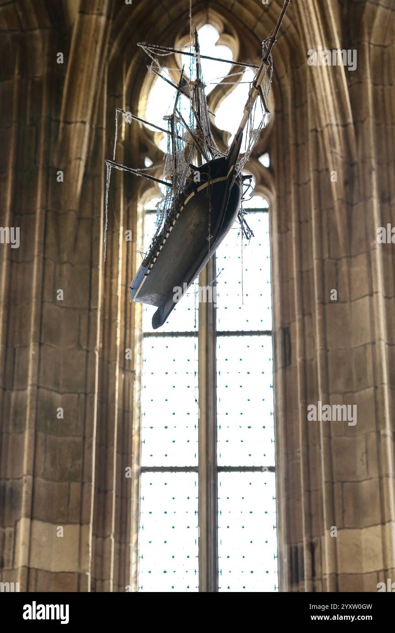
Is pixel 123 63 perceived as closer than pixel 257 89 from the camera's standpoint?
No

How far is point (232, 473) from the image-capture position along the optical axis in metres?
13.4

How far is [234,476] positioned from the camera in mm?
13406

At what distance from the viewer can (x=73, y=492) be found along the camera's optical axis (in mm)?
12672

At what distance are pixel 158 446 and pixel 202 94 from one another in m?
3.81

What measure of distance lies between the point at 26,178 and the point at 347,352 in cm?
388

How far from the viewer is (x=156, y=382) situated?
45.3 ft

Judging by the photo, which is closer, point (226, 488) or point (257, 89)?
point (257, 89)

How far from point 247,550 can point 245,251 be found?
10.7 ft

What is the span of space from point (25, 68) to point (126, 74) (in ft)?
3.73

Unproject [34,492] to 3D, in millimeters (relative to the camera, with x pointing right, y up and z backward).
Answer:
(-1556, -1678, -12602)

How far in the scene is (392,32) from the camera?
14227mm

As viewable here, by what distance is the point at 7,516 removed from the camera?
12594mm

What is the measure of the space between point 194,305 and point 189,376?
1499mm

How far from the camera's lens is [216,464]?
13.4 meters

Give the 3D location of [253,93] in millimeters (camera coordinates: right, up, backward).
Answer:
(474, 1898, -11203)

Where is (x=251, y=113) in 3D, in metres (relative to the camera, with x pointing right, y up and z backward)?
(0.47, 1.77, -11.47)

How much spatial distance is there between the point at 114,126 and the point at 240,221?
9.95 ft

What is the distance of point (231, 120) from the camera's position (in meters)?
14.8

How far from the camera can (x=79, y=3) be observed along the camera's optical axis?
13.8 m
